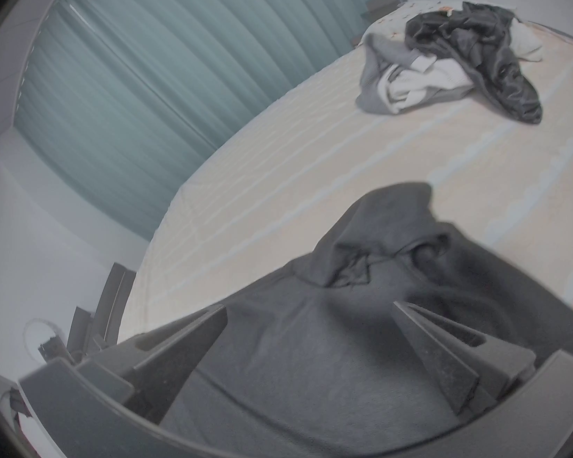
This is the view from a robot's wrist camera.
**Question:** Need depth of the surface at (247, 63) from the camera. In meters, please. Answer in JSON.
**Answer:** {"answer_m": 0.931}

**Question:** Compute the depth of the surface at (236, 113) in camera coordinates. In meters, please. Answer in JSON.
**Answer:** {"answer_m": 1.192}

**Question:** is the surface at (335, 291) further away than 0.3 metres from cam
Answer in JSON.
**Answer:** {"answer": false}

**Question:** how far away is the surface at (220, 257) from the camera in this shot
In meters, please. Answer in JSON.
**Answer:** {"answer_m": 0.312}

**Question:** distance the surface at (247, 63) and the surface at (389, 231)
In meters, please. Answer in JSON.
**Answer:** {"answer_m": 1.424}

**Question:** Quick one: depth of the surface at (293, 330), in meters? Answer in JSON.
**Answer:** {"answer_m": 0.154}

